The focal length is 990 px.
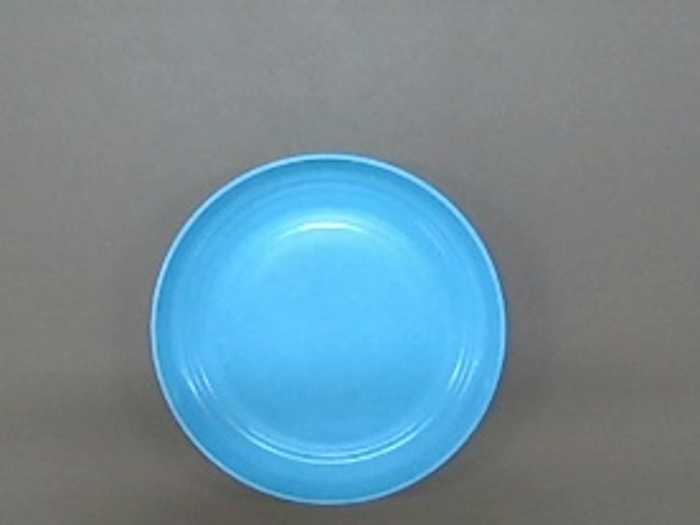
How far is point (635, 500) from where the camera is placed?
585 millimetres

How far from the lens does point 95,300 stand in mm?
568

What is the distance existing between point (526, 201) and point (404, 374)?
12.1 centimetres

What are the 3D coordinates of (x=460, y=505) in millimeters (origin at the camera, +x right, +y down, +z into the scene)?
(64, 143, 583)

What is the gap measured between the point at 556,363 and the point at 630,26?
19.7cm

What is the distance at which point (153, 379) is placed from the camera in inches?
22.56

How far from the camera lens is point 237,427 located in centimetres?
56.4

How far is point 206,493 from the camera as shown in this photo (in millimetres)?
579

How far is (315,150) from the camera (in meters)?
0.564

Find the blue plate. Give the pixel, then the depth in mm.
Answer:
(330, 325), 565 mm

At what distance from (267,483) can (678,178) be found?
29.2 cm

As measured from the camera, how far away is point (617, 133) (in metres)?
0.566

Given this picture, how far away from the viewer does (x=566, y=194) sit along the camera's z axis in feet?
1.866

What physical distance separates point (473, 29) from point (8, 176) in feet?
0.917

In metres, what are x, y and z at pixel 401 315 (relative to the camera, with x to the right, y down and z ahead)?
(0.029, 0.030, 0.565)
